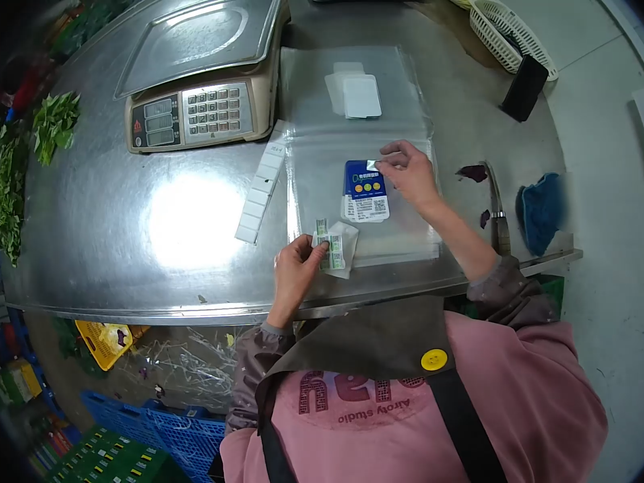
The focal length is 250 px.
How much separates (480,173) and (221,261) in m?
0.525

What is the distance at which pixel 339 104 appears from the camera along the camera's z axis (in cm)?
40.5

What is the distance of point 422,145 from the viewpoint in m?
0.395

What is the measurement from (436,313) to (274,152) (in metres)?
0.362

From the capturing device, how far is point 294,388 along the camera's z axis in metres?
0.215

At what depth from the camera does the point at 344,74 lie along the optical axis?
40.4 centimetres

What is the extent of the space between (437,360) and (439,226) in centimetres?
19.4

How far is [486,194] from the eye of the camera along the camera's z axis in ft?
1.342

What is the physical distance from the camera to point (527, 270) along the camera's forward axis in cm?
38.6

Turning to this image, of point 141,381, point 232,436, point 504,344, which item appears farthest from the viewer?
point 141,381

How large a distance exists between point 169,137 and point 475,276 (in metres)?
0.578

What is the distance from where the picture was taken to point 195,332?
1229mm

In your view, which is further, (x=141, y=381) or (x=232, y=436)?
(x=141, y=381)

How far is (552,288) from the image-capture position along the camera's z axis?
0.467m

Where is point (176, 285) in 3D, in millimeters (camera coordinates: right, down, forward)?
(-294, 87, 430)

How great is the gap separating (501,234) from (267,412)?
1.611 feet

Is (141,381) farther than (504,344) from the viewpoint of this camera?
Yes

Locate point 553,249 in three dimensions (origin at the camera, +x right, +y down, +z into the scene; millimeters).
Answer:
(559, 15, 401)

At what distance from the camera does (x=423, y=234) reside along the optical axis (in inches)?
16.26

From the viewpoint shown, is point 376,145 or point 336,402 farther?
point 376,145

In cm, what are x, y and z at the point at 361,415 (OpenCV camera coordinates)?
(3.1, 14.3, 16.4)

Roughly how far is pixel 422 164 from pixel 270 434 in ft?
1.242

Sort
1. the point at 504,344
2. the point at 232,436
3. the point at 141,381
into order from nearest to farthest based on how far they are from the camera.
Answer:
1. the point at 504,344
2. the point at 232,436
3. the point at 141,381
